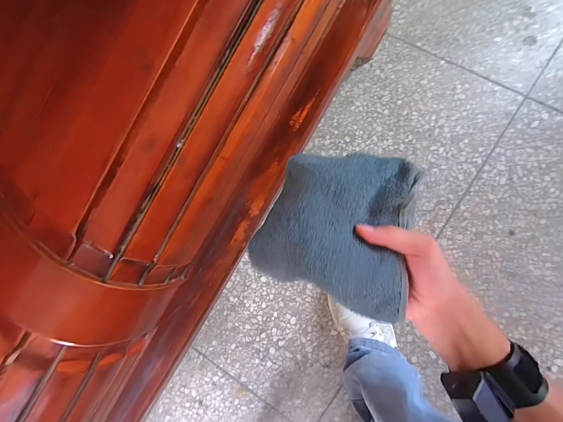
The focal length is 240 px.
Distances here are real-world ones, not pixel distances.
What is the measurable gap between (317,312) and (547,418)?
0.360 m

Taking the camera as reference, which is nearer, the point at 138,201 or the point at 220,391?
the point at 138,201

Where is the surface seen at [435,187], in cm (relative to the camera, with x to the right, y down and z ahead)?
(32.5, -4.9, 50.4)

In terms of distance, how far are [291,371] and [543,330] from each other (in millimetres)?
508

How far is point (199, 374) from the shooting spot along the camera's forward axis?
565 mm

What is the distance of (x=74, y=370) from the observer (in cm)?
23.9

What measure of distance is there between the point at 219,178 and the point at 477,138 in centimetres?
54.5

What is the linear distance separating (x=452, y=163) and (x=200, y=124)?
516mm

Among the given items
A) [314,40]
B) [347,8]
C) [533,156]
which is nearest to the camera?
[314,40]

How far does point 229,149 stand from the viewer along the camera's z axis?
24.3cm

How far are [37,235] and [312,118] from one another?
13.44 inches

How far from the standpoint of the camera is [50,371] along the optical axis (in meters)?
0.230

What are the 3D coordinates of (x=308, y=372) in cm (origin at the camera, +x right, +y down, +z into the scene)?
(5.8, 35.6, 52.6)

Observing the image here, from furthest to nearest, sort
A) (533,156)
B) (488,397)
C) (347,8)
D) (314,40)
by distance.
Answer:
(533,156) > (347,8) > (314,40) > (488,397)

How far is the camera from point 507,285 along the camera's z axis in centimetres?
47.9

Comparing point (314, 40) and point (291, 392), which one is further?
point (291, 392)

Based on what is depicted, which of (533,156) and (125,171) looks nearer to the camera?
(125,171)

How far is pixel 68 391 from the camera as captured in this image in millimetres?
242

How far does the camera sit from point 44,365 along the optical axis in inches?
9.01

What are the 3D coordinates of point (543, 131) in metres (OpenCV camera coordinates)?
(0.529, -0.160, 0.482)

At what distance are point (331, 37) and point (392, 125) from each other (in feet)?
0.812

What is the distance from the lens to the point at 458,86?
1.659ft

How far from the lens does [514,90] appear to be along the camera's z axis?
1.611 feet
